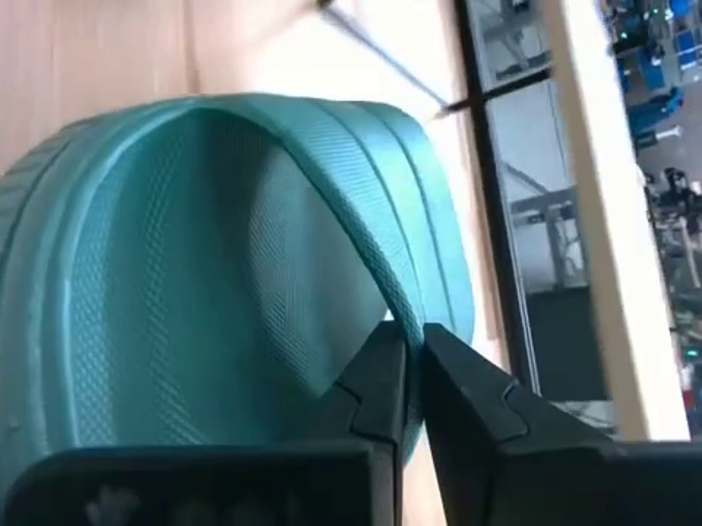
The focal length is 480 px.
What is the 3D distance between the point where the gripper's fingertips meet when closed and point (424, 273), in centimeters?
1.6

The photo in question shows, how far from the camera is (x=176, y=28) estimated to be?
0.23 meters

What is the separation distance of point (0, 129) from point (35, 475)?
0.17m

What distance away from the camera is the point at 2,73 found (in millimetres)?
166

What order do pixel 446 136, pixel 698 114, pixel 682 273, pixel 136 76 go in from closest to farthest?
pixel 136 76, pixel 446 136, pixel 682 273, pixel 698 114

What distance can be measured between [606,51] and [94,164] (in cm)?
34.1

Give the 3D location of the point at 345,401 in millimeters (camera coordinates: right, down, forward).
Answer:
(-1, 20, 69)

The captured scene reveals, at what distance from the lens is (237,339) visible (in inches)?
5.50

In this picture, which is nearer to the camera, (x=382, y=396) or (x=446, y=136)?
(x=382, y=396)

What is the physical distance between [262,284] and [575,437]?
0.346 ft

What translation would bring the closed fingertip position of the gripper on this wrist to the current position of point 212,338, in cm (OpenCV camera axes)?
(-5.5, 0.3, 2.6)

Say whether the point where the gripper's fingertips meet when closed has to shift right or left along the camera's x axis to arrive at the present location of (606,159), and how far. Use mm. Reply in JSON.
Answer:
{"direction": "right", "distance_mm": 108}

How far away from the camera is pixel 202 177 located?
0.13m

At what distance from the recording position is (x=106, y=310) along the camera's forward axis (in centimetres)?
11.0

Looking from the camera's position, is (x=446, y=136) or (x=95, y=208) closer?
(x=95, y=208)

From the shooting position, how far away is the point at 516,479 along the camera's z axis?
53mm

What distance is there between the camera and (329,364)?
150 millimetres

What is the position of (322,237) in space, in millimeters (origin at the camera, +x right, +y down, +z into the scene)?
(-9, -8, 151)

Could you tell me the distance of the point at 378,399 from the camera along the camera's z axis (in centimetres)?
6.9

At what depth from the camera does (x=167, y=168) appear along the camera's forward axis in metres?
0.12

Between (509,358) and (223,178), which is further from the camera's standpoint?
(509,358)

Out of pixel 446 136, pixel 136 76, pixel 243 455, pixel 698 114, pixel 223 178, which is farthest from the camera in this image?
pixel 698 114

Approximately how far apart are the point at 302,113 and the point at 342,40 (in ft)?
0.86

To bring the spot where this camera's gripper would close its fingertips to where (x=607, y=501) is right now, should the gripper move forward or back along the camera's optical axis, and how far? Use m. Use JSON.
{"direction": "back", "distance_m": 0.072}

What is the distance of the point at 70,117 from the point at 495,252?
0.41 meters

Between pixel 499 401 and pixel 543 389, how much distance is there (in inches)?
108.67

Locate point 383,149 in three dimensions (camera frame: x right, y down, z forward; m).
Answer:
(0.008, -0.028, 0.117)
